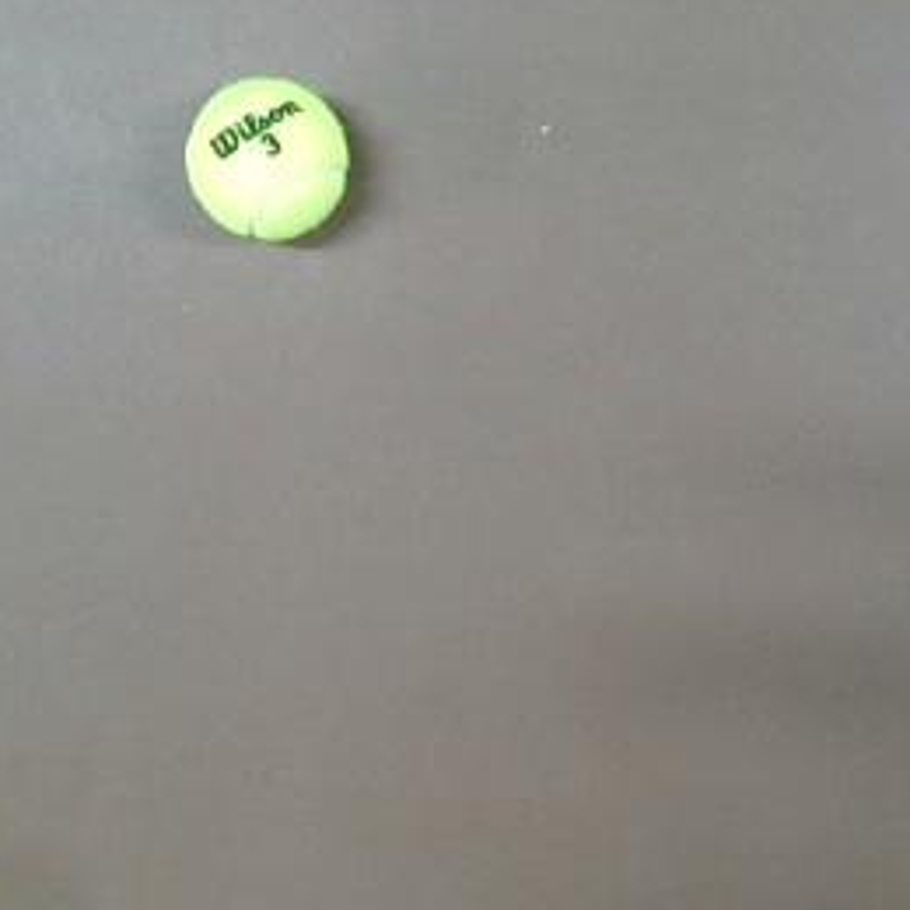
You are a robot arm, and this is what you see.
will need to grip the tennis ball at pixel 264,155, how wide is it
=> Something like 0.068 m.
